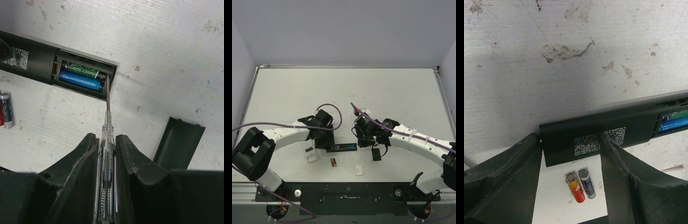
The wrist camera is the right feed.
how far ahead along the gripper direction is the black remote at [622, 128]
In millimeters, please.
7 mm.

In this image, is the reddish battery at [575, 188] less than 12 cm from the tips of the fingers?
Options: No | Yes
Yes

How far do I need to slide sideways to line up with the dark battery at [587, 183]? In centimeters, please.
Right 1.6 cm.

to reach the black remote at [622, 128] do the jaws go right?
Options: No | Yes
Yes

